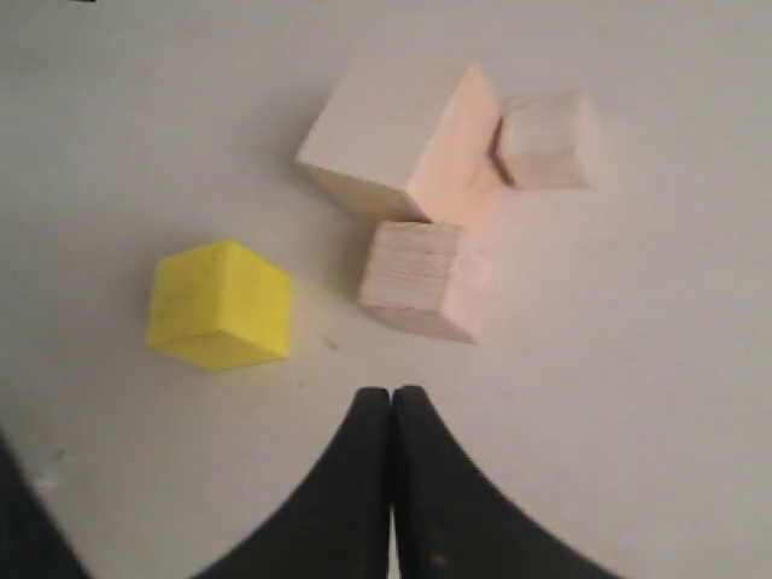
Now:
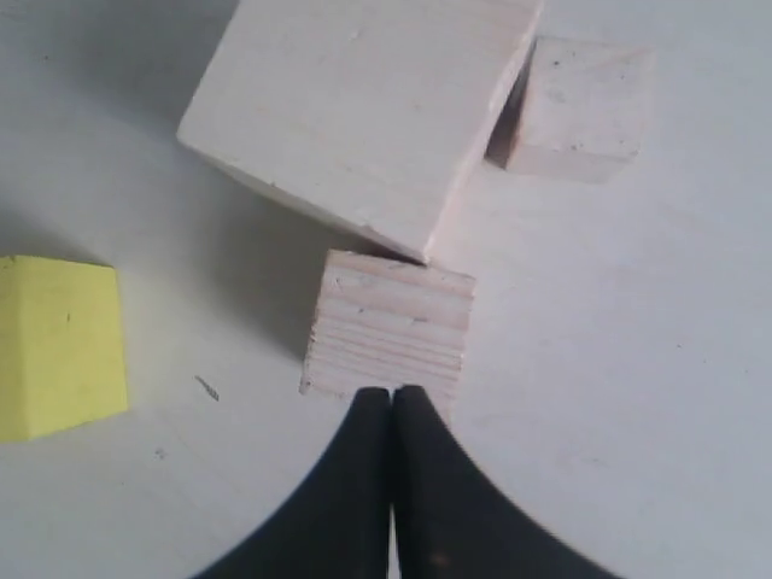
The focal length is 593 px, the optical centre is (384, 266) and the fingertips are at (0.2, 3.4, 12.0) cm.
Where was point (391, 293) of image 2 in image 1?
[412, 240]
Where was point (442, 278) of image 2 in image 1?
[442, 228]
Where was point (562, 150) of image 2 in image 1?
[525, 154]
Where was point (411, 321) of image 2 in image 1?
[424, 254]
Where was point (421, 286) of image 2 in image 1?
[429, 233]
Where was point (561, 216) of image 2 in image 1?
[560, 217]
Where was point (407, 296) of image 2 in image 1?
[420, 239]
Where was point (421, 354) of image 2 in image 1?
[427, 272]
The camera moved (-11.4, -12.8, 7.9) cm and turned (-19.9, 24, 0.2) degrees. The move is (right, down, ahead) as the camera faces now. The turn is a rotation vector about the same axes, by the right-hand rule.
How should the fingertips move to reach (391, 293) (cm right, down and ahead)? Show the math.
Match in image 1: (412, 240)
Lens distortion: small
Without the rotation = (412, 240) rotated by (19.9, -24, -0.2) degrees = (141, 8)
Parallax in y = 8 - 293 = -285 px
Pixels from centre = 8 - 266 = -258 px
Depth = (focal length * move down - pixels from centre * move ahead) / parallax = (593 * (-12.8) - (-258) * 7.9) / (-285) = (-7590.4 - (-2038.2)) / (-285) = -5552.2 / (-285) = 19.5 cm
Right of the camera = (x - centre x) * depth / focal length = (391 - 384) * 19.5 / 593 = 0.2 cm
Down from the camera = (y - centre y) * depth / focal length = (293 - 266) * 19.5 / 593 = 0.9 cm
From the fingertips = (right, down, depth) - fingertips = (0.2, 0.9, 19.5) - (0.2, 3.4, 12.0) = (0.0, -2.5, 7.5) cm
Would the fingertips close on that exact spot? no
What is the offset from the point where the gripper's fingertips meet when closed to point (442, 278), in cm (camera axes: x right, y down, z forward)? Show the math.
Match in image 1: (442, 228)
Lens distortion: small
Without the rotation = (442, 228) rotated by (19.9, -24, -0.2) degrees = (177, -4)
Parallax in y = -4 - 278 = -282 px
Pixels from centre = -4 - 266 = -270 px
Depth = (focal length * move down - pixels from centre * move ahead) / parallax = (593 * (-12.8) - (-270) * 7.9) / (-282) = (-7590.4 - (-2133)) / (-282) = -5457.4 / (-282) = 19.4 cm
Right of the camera = (x - centre x) * depth / focal length = (442 - 384) * 19.4 / 593 = 1.9 cm
Down from the camera = (y - centre y) * depth / focal length = (278 - 266) * 19.4 / 593 = 0.4 cm
From the fingertips = (right, down, depth) - fingertips = (1.9, 0.4, 19.4) - (0.2, 3.4, 12.0) = (1.7, -3.0, 7.4) cm
Would the fingertips close on that exact spot? no
